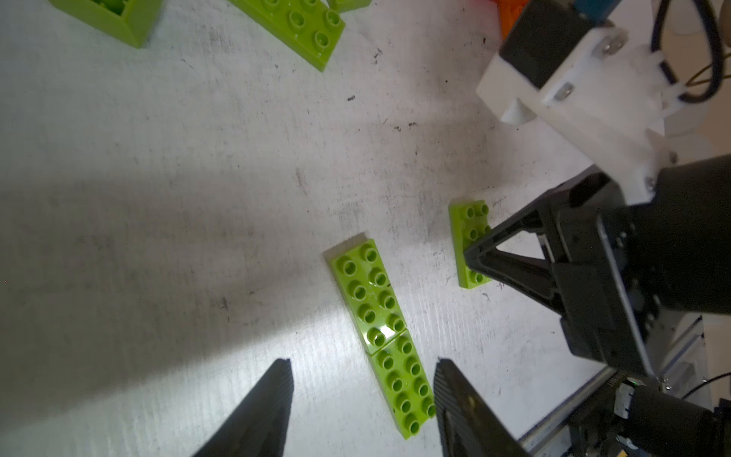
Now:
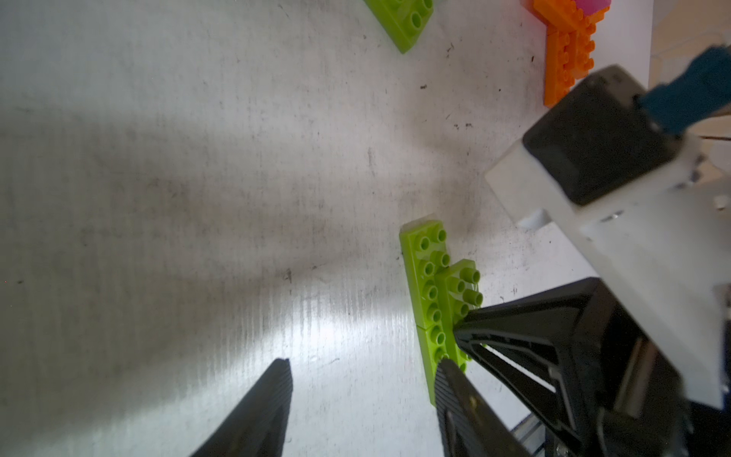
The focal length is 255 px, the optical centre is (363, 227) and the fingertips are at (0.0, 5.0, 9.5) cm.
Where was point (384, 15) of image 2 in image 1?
[291, 41]
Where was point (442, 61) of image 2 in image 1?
[370, 69]
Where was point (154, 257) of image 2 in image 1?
[88, 305]
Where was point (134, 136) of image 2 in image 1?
[57, 203]
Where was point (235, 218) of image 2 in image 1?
[162, 258]
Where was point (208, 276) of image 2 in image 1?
[141, 315]
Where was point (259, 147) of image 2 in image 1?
[178, 190]
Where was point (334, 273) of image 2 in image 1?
[274, 295]
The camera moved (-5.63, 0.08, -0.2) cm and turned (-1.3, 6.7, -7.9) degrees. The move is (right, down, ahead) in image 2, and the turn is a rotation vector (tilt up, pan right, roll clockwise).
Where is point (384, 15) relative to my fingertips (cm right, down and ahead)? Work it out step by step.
Match in image 1: (291, 41)
Lens distortion: small
Without the rotation = (291, 41) rotated by (1.3, -6.7, 7.9) degrees = (285, 14)
Parallax in x = 285 − 384 = -99 px
Pixels from centre = 285 − 363 = -78 px
Depth = (focal length × move right − pixels from centre × move ahead) / parallax = (255 × (-5.63) − (-78) × (-0.2)) / (-99) = (-1435.65 − 15.6) / (-99) = -1451.25 / (-99) = 14.7 cm
Right of the camera ≈ 1.2 cm
Down from the camera ≈ -11.5 cm
Offset = (right, down, depth) − fingertips = (1.2, -11.5, 14.7) − (0.0, 5.0, 9.5) = (1.2, -16.5, 5.2) cm
Would closing now pinch that exact spot? no
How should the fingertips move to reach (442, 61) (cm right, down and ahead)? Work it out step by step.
Match in image 1: (370, 69)
Lens distortion: small
Without the rotation = (370, 69) rotated by (1.3, -6.7, 7.9) degrees = (362, 62)
Parallax in x = 362 − 442 = -80 px
Pixels from centre = 362 − 363 = -1 px
Depth = (focal length × move right − pixels from centre × move ahead) / parallax = (255 × (-5.63) − (-1) × (-0.2)) / (-80) = (-1435.65 − 0.2) / (-80) = -1435.85 / (-80) = 17.9 cm
Right of the camera ≈ 5.6 cm
Down from the camera ≈ -10.9 cm
Offset = (right, down, depth) − fingertips = (5.6, -10.9, 17.9) − (0.0, 5.0, 9.5) = (5.6, -15.9, 8.4) cm
Would closing now pinch that exact spot? no
